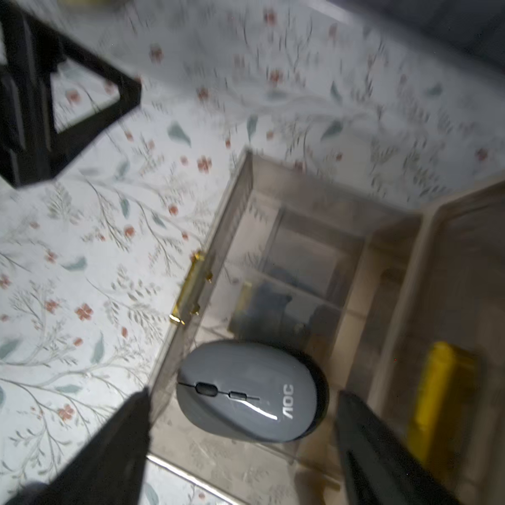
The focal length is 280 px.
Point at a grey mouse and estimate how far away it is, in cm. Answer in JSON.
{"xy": [251, 392], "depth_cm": 19.7}
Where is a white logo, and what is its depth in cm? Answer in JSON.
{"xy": [288, 386], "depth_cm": 19.7}
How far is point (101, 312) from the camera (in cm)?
30.3
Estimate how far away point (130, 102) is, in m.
0.169
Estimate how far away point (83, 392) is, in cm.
29.3
